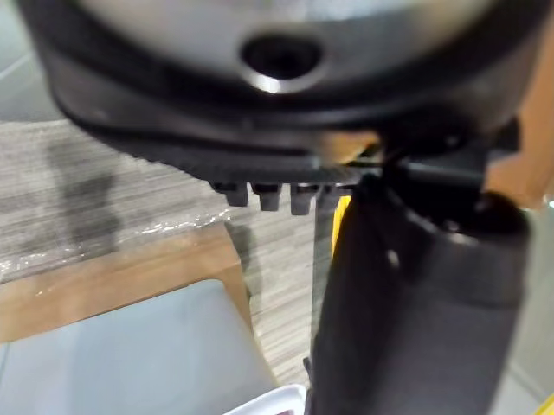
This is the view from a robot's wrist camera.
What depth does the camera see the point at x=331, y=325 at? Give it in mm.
66 mm
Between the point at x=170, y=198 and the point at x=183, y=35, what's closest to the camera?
the point at x=183, y=35
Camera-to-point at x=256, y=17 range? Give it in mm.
39 mm
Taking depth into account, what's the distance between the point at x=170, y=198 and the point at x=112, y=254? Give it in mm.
198 mm
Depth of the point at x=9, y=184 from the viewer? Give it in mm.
531 mm
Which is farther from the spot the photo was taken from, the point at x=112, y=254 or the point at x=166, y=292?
the point at x=112, y=254
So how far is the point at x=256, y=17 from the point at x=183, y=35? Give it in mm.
12 mm
